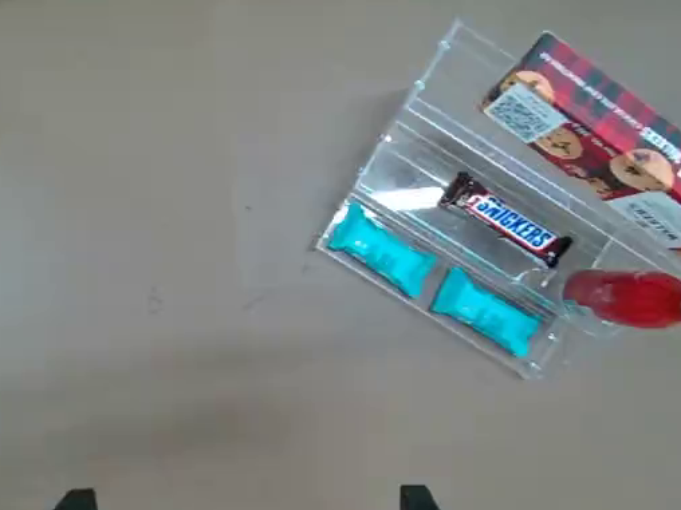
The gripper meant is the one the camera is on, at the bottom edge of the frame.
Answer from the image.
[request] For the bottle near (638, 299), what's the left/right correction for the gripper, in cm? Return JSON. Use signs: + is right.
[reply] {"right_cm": 31}
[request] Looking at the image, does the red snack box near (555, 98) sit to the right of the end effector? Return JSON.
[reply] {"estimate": true}
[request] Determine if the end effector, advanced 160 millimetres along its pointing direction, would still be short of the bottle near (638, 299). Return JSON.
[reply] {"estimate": true}
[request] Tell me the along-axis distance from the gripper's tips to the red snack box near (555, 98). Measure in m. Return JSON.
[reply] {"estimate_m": 0.26}
